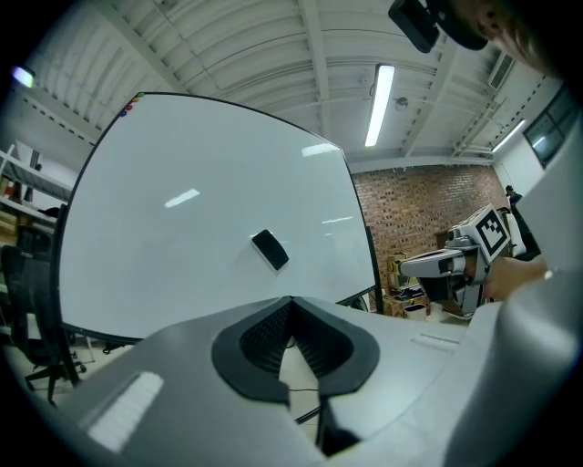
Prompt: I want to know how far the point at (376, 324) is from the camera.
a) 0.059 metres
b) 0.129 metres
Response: a)

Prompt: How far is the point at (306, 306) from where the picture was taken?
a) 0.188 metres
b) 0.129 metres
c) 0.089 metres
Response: c)

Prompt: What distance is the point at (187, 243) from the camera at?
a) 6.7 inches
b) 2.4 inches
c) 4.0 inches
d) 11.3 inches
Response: d)

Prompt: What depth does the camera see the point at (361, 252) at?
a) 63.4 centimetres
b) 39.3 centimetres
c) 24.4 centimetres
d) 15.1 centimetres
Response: a)

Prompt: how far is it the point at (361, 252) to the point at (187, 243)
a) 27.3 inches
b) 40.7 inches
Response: a)

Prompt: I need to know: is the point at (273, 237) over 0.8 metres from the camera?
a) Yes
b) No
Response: b)

